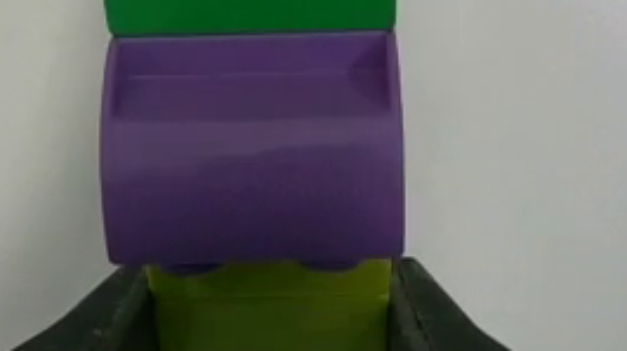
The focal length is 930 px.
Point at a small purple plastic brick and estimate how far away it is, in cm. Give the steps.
Pixel: (251, 147)
Edges: (102, 148), (401, 148)
Size in pixels = 401 − 102 = 299 px
Real size ≈ 3.5 cm
Distance = focal length × real size / size in pixels = 930 × 3.5 / 299 = 10.9 cm
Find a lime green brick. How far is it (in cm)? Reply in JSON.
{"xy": [251, 326], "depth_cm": 13.1}
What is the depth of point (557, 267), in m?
0.235
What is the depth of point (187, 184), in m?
0.109
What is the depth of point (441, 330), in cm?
10.8
